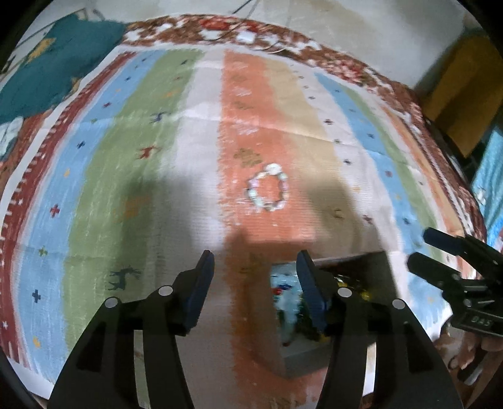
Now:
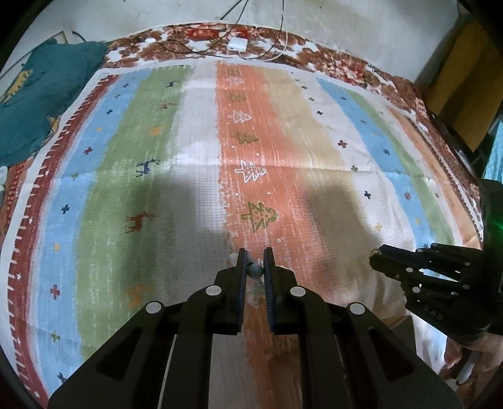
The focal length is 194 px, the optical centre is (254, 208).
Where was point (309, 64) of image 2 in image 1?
[309, 60]
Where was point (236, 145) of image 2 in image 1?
[235, 109]
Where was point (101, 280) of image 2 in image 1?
[104, 195]
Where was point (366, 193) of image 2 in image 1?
[346, 161]
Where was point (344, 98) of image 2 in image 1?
[337, 91]
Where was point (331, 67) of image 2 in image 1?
[330, 65]
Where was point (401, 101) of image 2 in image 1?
[396, 103]
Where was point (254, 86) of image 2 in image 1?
[256, 71]
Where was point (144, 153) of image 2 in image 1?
[158, 107]
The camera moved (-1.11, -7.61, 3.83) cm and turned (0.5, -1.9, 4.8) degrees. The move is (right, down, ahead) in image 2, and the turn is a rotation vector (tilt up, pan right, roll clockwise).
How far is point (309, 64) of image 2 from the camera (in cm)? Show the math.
In image 1: (309, 60)
Lens distortion: too large to triangulate
Depth ≈ 55.5 cm
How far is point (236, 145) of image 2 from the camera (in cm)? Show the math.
In image 1: (235, 109)
Lens distortion: too large to triangulate
Depth ≈ 27.7 cm
